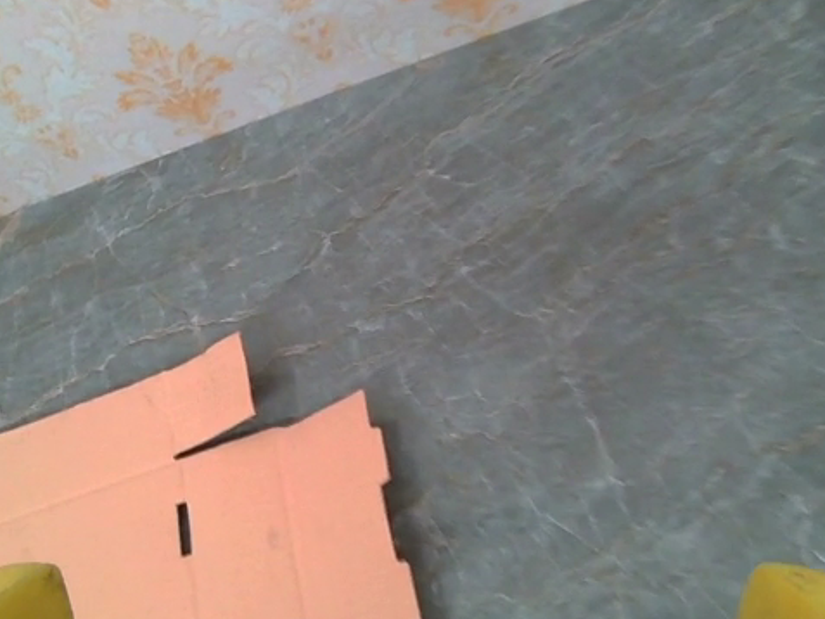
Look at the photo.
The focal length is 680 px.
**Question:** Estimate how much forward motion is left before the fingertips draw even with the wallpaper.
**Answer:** about 255 millimetres

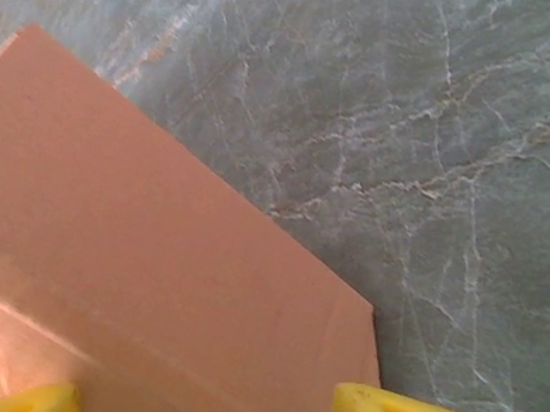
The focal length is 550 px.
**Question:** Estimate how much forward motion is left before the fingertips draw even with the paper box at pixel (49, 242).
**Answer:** about 7 millimetres

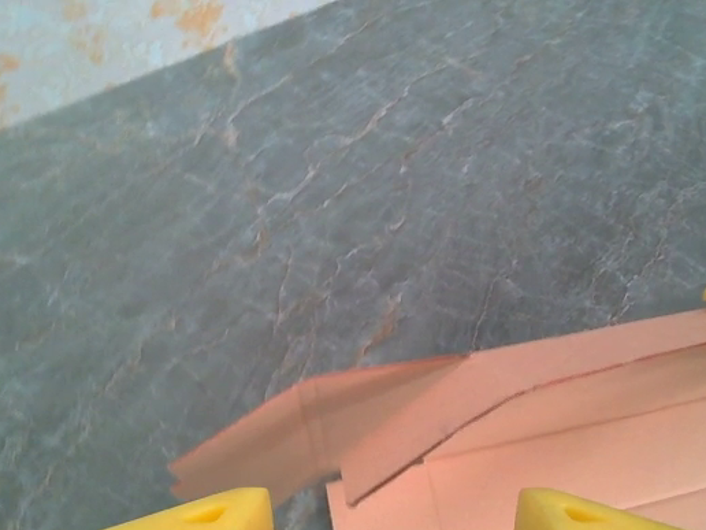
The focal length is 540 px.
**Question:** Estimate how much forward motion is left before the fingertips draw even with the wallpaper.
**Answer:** about 277 millimetres

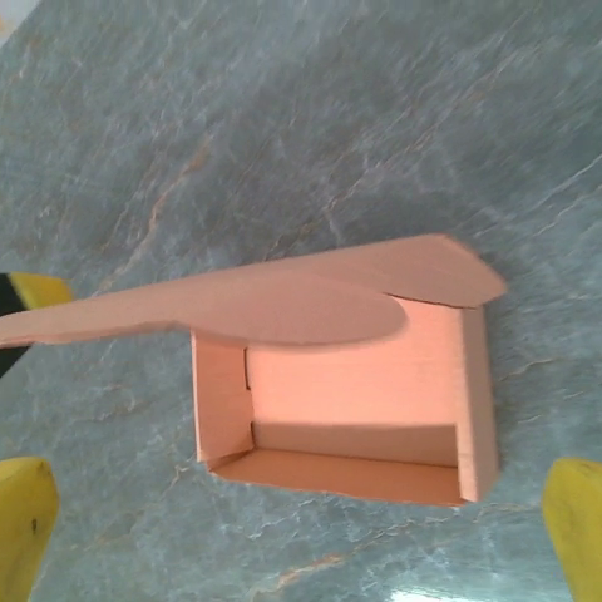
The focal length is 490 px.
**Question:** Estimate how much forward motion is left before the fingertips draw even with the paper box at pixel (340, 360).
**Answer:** about 156 millimetres

